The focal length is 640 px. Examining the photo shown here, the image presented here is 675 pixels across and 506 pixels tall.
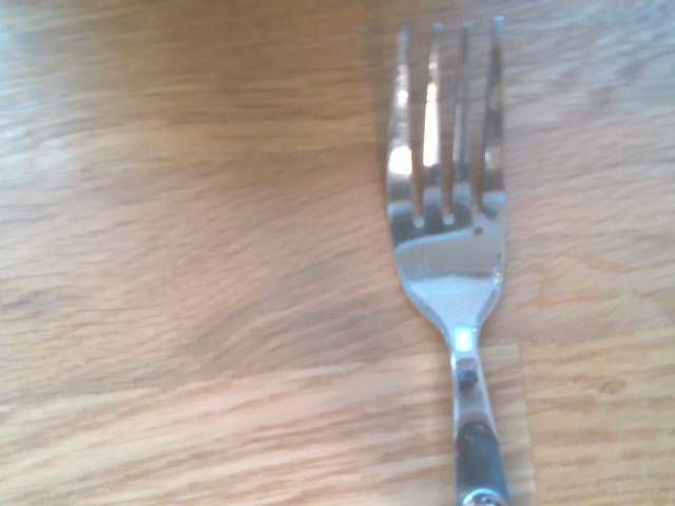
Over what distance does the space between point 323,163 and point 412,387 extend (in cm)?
5.3

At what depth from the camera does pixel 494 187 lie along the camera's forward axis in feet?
0.46

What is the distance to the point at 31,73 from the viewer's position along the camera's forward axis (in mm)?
140

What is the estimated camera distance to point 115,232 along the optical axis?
0.14m

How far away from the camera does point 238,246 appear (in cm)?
14.0

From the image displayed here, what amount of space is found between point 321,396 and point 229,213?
45mm

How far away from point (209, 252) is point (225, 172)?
0.71 inches

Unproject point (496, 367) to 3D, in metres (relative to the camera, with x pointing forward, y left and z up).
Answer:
(0.140, -0.034, -0.026)

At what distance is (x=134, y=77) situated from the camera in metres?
0.14

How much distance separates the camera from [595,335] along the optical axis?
0.14 m

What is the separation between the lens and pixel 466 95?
0.14 metres

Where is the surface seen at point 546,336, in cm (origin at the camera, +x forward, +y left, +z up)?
(14.1, -4.5, -2.0)

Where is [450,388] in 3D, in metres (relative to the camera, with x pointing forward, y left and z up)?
(0.140, -0.024, -0.031)

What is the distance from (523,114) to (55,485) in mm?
129

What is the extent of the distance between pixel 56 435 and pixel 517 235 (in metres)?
0.11

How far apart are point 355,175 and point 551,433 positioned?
0.231 ft

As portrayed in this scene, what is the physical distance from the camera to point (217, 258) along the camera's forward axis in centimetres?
14.0

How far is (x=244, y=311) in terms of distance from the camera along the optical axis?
0.457 feet
